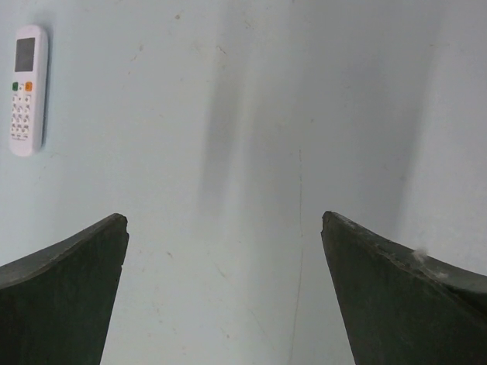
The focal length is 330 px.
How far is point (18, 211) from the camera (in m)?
0.417
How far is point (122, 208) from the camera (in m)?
0.329
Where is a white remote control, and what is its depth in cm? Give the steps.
Position in the image: (32, 54)
Edges: (24, 156), (33, 25)
Span in pixels = √((33 - 24)² + (156 - 25)²) = 131 px
True span ≈ 14.3 cm
Depth = focal length · true span / span in pixels = 330 · 14.3 / 131 = 36.0 cm
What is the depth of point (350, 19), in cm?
22.5
